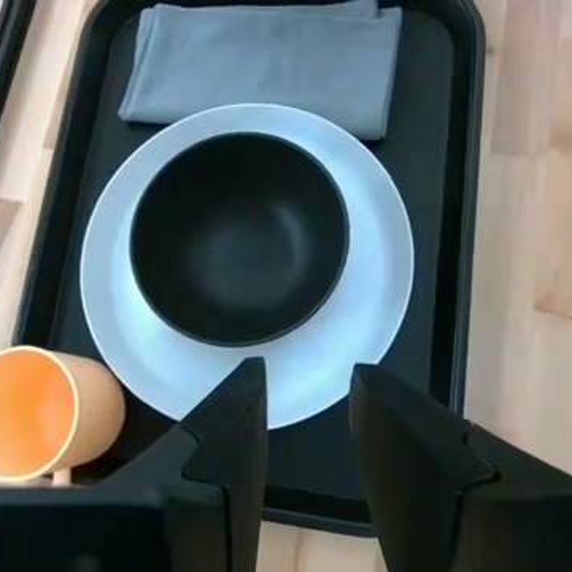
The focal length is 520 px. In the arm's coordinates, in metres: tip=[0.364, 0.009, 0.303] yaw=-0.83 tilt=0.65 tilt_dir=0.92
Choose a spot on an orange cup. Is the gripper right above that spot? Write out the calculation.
Orange cup: pixel (43, 410)
Going straight down, the gripper lands at: (330, 424)
Error right in the picture ~ -0.216 m
Error up in the picture ~ 0.009 m
Picture right, in the arm's axes = (cos(yaw), sin(yaw)) = (cos(-0.83), sin(-0.83)) = (0.675, -0.738)
Picture up, in the arm's axes = (-sin(yaw), cos(yaw)) = (0.738, 0.675)
Move = error right * picture right + error up * picture up = -0.216 * (0.675, -0.738) + 0.009 * (0.738, 0.675) = (-0.139, 0.165) m
New position = tip + move = (0.364, 0.009) + (-0.139, 0.165) = (0.225, 0.174) m
Distance to move = sqrt((-0.139)**2 + 0.165**2) = 0.216 m
Lined up (within 0.02 m)? 0.216 >= 0.02, so no
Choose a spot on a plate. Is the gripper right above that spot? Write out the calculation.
Plate: pixel (170, 367)
Going straight down, the gripper lands at: (330, 424)
Error right in the picture ~ -0.125 m
Error up in the picture ~ 0.044 m
Picture right, in the arm's axes = (cos(yaw), sin(yaw)) = (cos(-0.83), sin(-0.83)) = (0.675, -0.738)
Picture up, in the arm's axes = (-sin(yaw), cos(yaw)) = (0.738, 0.675)
Move = error right * picture right + error up * picture up = -0.125 * (0.675, -0.738) + 0.044 * (0.738, 0.675) = (-0.052, 0.122) m
New position = tip + move = (0.364, 0.009) + (-0.052, 0.122) = (0.312, 0.131) m
Distance to move = sqrt((-0.052)**2 + 0.122**2) = 0.133 m
Lined up (within 0.02 m)? 0.133 >= 0.02, so no
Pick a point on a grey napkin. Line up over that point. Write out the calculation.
Grey napkin: pixel (297, 56)
Going straight down, the gripper lands at: (330, 424)
Error right in the picture ~ -0.016 m
Error up in the picture ~ 0.313 m
Picture right, in the arm's axes = (cos(yaw), sin(yaw)) = (cos(-0.83), sin(-0.83)) = (0.675, -0.738)
Picture up, in the arm's axes = (-sin(yaw), cos(yaw)) = (0.738, 0.675)
Move = error right * picture right + error up * picture up = -0.016 * (0.675, -0.738) + 0.313 * (0.738, 0.675) = (0.220, 0.223) m
New position = tip + move = (0.364, 0.009) + (0.220, 0.223) = (0.584, 0.232) m
Distance to move = sqrt(0.220**2 + 0.223**2) = 0.313 m
Lined up to begin with (within 0.02 m)? 0.313 >= 0.02, so no
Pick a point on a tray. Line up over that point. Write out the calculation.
Tray: pixel (428, 150)
Going straight down, the gripper lands at: (330, 424)
Error right in the picture ~ 0.088 m
Error up in the picture ~ 0.216 m
Picture right, in the arm's axes = (cos(yaw), sin(yaw)) = (cos(-0.83), sin(-0.83)) = (0.675, -0.738)
Picture up, in the arm's axes = (-sin(yaw), cos(yaw)) = (0.738, 0.675)
Move = error right * picture right + error up * picture up = 0.088 * (0.675, -0.738) + 0.216 * (0.738, 0.675) = (0.219, 0.081) m
New position = tip + move = (0.364, 0.009) + (0.219, 0.081) = (0.583, 0.090) m
Distance to move = sqrt(0.219**2 + 0.081**2) = 0.233 m
Lined up to begin with (within 0.02 m)? 0.233 >= 0.02, so no
